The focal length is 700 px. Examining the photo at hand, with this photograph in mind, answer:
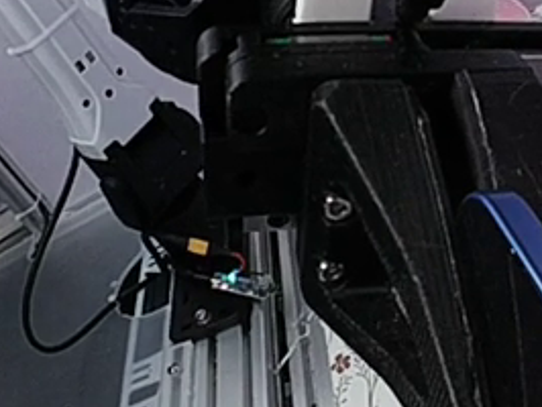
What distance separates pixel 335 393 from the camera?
42.6cm

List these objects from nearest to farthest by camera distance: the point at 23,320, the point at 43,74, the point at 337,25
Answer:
the point at 337,25 → the point at 43,74 → the point at 23,320

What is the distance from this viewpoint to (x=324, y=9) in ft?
0.533

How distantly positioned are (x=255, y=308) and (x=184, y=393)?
8.5cm

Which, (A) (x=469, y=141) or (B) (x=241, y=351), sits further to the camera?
(B) (x=241, y=351)

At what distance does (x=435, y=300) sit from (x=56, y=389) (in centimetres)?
52.4

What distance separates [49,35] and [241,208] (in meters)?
0.320

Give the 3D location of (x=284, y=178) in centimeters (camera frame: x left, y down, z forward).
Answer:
(-0.3, -0.6, 16.7)

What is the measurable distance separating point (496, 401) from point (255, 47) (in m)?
0.092

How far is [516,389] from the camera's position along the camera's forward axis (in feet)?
0.335

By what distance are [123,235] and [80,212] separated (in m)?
0.113

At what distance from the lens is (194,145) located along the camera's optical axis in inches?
20.73

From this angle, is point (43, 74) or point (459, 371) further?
point (43, 74)

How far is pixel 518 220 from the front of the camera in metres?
0.107

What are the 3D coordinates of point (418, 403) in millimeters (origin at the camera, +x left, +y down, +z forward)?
(-29, 39, 130)

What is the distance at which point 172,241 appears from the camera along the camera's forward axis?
0.549 meters

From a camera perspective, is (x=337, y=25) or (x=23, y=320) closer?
(x=337, y=25)

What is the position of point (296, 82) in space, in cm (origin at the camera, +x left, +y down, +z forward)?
(-0.5, -2.6, 14.7)

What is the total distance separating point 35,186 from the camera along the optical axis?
0.814m

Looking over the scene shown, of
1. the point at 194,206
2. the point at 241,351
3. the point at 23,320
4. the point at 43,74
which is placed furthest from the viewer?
the point at 23,320

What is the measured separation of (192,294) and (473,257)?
0.455m

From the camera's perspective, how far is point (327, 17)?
0.164 meters

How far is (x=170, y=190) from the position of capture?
0.519 meters
